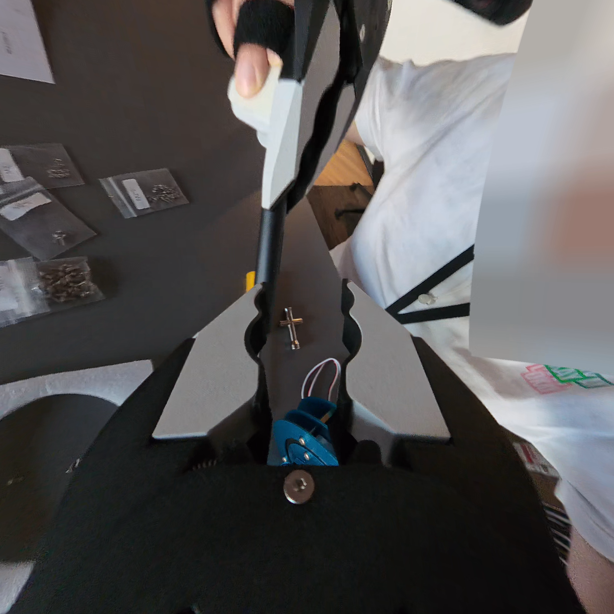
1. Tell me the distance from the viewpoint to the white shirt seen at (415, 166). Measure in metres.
Roughly 0.31 m from the viewpoint.
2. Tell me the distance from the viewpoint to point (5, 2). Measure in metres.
Roughly 0.23 m from the viewpoint.
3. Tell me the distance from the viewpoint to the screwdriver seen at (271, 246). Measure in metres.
Roughly 0.17 m from the viewpoint.
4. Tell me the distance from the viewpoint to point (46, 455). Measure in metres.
Roughly 0.16 m from the viewpoint.
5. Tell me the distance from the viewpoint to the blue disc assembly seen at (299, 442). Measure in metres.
Roughly 0.17 m from the viewpoint.
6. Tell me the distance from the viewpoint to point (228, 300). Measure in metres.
Roughly 0.25 m from the viewpoint.
